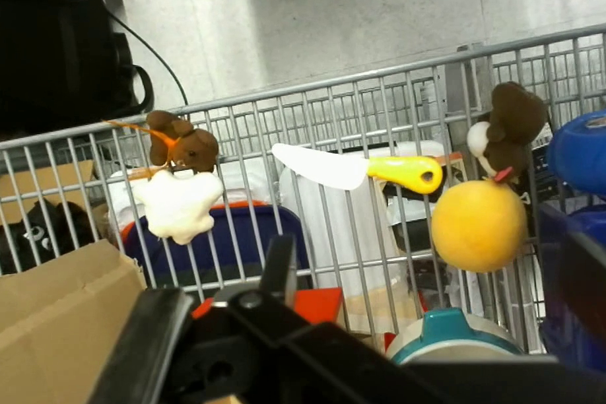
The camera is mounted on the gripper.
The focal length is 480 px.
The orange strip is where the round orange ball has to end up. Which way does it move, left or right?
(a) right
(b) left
b

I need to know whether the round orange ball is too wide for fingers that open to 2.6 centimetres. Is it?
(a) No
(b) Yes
b

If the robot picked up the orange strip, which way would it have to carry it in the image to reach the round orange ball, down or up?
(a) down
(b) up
a

